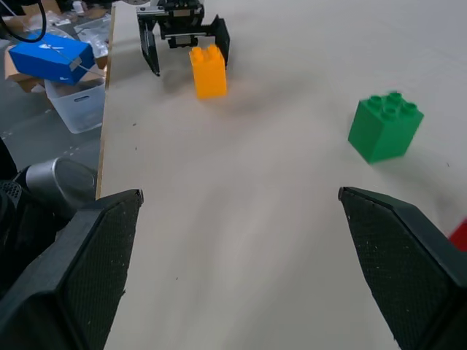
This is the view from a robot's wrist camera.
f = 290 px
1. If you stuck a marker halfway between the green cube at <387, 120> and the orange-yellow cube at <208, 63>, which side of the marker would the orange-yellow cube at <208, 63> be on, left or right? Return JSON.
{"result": "left"}
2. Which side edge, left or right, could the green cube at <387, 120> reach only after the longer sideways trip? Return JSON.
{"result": "left"}
